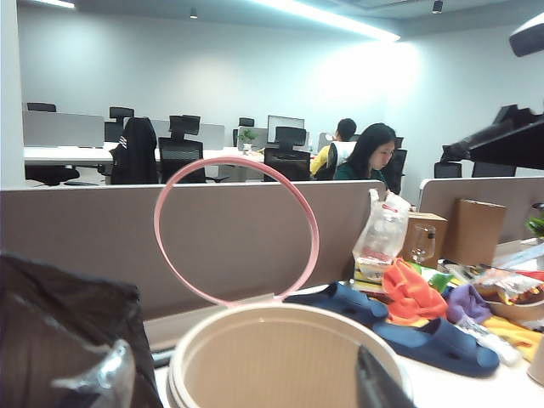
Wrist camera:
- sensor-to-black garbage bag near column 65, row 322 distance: 34.5 cm.
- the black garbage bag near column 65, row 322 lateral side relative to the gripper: Left.
